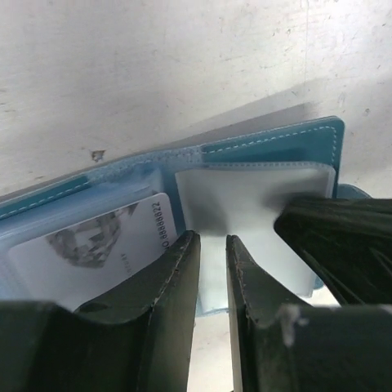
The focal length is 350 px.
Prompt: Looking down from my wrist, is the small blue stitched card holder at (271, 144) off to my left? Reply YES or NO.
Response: NO

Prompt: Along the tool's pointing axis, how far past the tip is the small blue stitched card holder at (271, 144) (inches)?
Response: 1.0 inches

